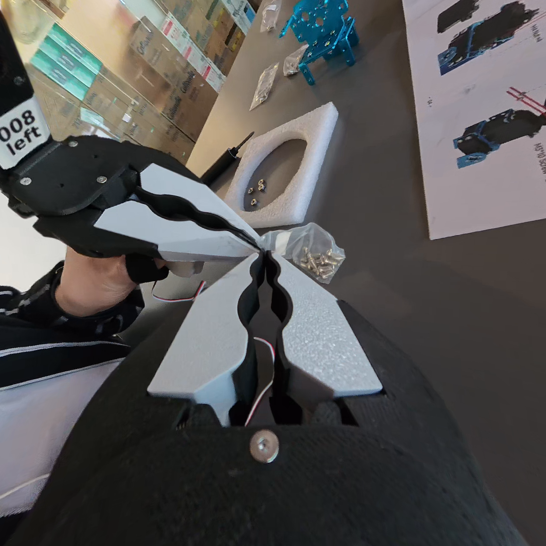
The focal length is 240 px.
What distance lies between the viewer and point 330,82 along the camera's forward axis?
10.17 inches

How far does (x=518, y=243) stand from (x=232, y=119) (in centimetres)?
42.0

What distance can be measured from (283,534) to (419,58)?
275 millimetres

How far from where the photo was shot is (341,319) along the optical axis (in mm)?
87

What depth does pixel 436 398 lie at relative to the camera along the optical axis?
0.206 feet

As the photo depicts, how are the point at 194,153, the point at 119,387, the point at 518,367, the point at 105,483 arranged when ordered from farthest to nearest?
the point at 194,153 > the point at 518,367 > the point at 119,387 > the point at 105,483

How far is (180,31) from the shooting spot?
98.70 inches

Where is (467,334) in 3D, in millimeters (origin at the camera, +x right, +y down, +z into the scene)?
(86, 27, 110)

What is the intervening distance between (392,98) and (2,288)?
0.440 m

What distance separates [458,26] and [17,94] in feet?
0.919

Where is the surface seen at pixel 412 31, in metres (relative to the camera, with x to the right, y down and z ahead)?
(0.113, -0.196, 0.203)

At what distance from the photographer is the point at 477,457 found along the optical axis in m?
0.093

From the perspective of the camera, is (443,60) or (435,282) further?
(443,60)

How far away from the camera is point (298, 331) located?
82 mm

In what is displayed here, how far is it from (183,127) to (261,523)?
313.4 cm

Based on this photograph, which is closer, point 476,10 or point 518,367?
point 518,367

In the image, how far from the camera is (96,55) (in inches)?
79.76

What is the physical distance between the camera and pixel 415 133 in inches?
6.56

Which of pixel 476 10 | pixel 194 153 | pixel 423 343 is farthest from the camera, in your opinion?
pixel 194 153

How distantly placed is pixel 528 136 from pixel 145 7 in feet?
11.378

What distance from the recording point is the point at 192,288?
281 mm

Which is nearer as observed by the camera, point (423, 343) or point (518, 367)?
point (518, 367)

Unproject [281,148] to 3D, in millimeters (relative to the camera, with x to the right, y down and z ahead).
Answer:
(10, -136, 270)
